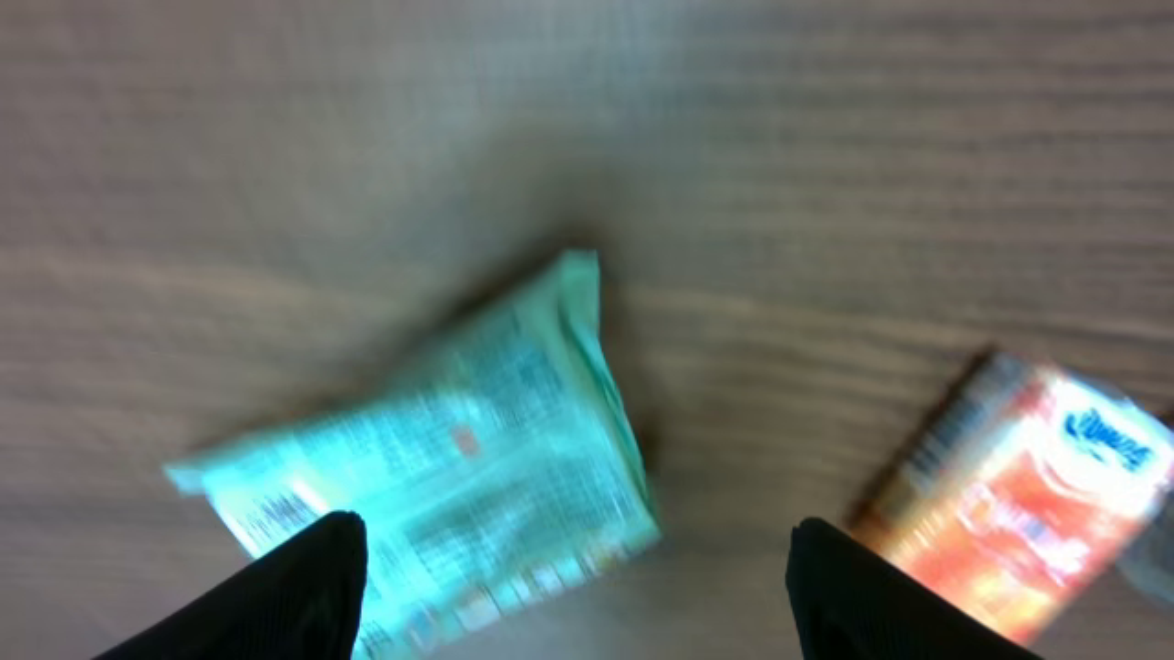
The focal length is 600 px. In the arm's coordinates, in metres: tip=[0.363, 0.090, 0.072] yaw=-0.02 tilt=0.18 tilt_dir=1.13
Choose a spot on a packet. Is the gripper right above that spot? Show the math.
Packet: at (1024, 492)
Where the gripper would land: (565, 409)
Gap right in the picture ≈ 0.127 m
Gap up in the picture ≈ -0.027 m
Picture right, in the arm's axes = (cos(yaw), sin(yaw)) = (cos(-0.02), sin(-0.02)) = (1.000, -0.020)
Picture up, in the arm's axes = (-sin(yaw), cos(yaw)) = (0.020, 1.000)
Move = gap right × picture right + gap up × picture up = 0.127 × (1.000, -0.020) + (-0.027) × (0.020, 1.000) = (0.126, -0.030) m
Target = tip + move = (0.363, 0.090) + (0.126, -0.030) = (0.489, 0.060) m
Length of the move = √(0.126² + (-0.030)²) = 0.130 m
Lined up (within 0.02 m)? 0.130 ≥ 0.02, so no
